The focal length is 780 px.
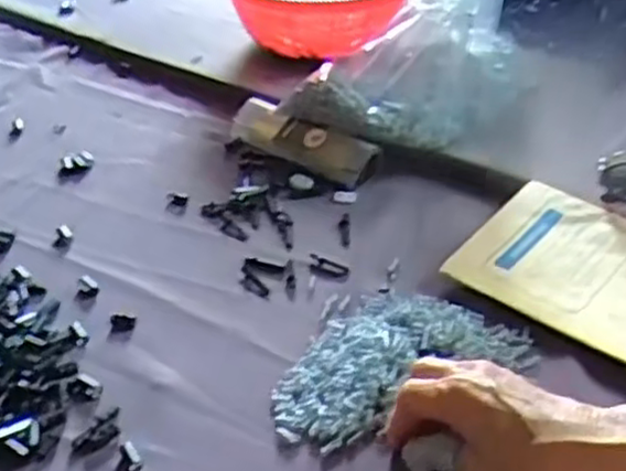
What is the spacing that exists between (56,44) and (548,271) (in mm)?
685

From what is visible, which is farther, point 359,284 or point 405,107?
point 405,107

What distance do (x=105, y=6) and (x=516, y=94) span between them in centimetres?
61.4

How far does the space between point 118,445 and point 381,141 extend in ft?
1.19

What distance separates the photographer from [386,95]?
0.74 metres

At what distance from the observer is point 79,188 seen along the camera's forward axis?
0.73 m

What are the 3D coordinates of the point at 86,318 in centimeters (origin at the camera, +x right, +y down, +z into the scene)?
(-16.9, 6.2, 57.6)

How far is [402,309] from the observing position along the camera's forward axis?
0.57 m

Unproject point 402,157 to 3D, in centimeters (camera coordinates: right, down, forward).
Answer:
(8.0, -7.0, 70.7)

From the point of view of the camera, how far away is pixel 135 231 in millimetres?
664

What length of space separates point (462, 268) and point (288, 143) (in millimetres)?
236

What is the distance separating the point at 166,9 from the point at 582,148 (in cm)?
58.4

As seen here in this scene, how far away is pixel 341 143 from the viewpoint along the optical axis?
0.73 meters

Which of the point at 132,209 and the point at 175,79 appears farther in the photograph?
the point at 175,79

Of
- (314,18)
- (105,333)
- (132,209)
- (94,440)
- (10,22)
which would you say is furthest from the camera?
(10,22)

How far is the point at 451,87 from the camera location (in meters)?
0.72

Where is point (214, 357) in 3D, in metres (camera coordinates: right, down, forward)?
(-0.069, 0.086, 0.547)

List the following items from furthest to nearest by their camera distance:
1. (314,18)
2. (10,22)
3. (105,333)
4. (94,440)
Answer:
1. (10,22)
2. (314,18)
3. (105,333)
4. (94,440)

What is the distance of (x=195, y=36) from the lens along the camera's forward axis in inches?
37.55

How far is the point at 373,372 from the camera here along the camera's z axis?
50.6 centimetres

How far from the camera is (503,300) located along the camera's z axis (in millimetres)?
561

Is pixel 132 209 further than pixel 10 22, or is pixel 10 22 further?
pixel 10 22

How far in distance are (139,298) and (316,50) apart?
426 millimetres
